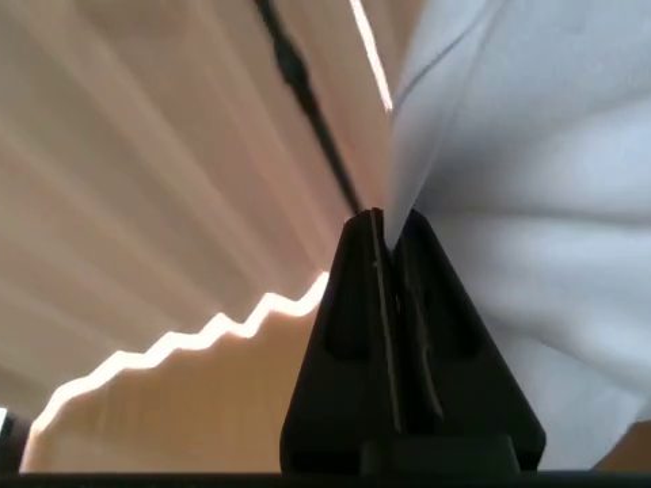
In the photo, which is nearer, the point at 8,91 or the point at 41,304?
the point at 8,91

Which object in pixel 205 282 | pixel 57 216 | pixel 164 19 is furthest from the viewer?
pixel 205 282

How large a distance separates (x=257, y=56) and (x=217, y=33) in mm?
72

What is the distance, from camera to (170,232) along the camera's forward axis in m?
1.006

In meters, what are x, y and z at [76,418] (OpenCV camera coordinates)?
(-0.750, 0.528, 1.374)

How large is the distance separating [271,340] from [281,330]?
0.132 ft

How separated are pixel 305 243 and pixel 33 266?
59.6 cm

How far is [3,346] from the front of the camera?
1.125 metres

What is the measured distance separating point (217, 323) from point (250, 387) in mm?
215

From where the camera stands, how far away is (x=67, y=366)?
127.6 centimetres

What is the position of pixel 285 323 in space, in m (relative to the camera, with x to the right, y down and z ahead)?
(-0.113, 0.229, 1.293)

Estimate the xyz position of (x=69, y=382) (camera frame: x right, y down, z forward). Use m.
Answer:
(-0.755, 0.413, 1.348)

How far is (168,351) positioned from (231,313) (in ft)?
0.834

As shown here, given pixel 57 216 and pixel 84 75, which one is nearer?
pixel 84 75

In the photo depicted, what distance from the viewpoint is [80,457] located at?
129.5cm

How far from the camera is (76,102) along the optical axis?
0.754 meters

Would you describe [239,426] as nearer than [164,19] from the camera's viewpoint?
No

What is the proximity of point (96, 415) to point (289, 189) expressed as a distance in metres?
0.953

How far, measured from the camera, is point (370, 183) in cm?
101.6

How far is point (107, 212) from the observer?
2.988 ft

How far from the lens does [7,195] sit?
830 mm

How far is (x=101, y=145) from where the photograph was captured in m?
0.820

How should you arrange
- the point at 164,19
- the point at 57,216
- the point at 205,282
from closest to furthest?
the point at 164,19 → the point at 57,216 → the point at 205,282
